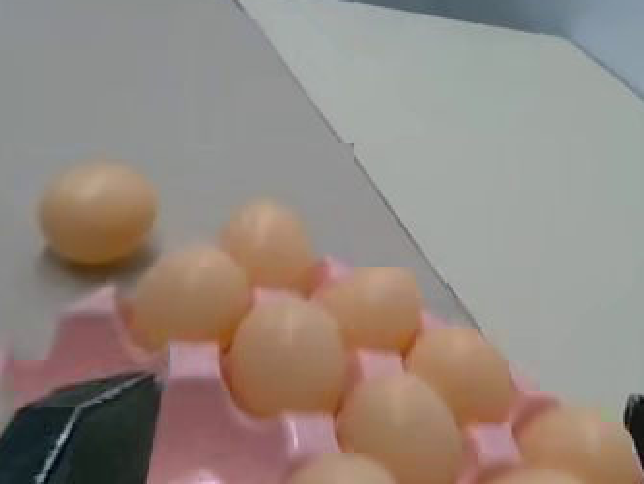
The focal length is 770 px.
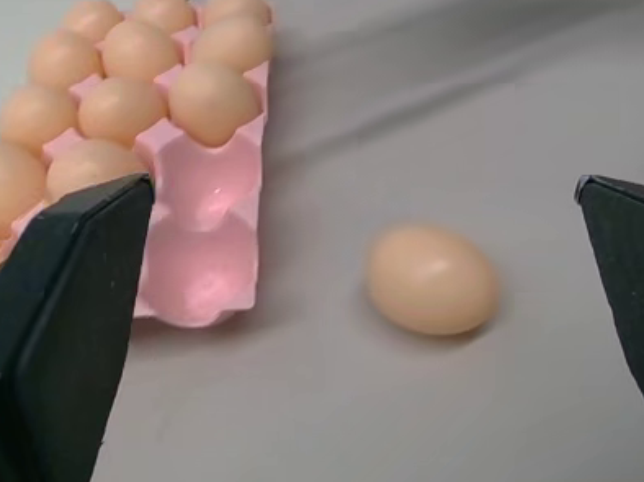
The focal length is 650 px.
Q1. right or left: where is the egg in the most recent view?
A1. right

